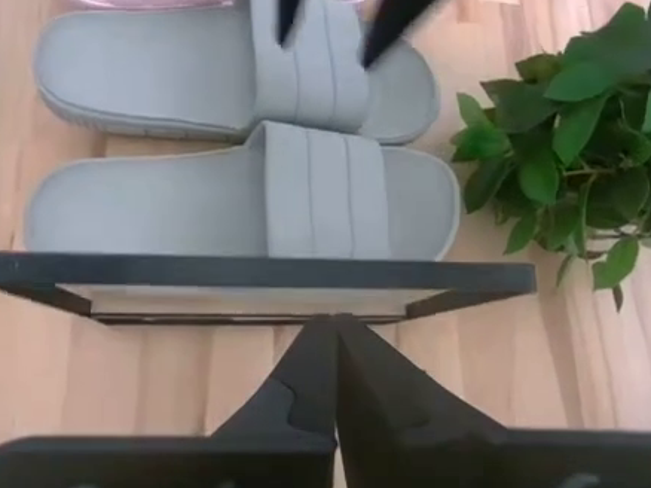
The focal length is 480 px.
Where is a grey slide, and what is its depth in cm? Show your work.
Position in the image: (185, 73)
Edge pixels: (36, 56), (425, 63)
Size in pixels = √((425 − 36)² + (63 − 56)²) = 389 px
True size ≈ 25.1 cm
Depth = focal length × true size / size in pixels = 480 × 25.1 / 389 = 31.0 cm
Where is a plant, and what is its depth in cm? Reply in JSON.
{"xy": [614, 146], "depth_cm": 25.2}
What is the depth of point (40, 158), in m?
0.35
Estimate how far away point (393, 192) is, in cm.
30.3
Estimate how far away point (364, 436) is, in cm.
7.9
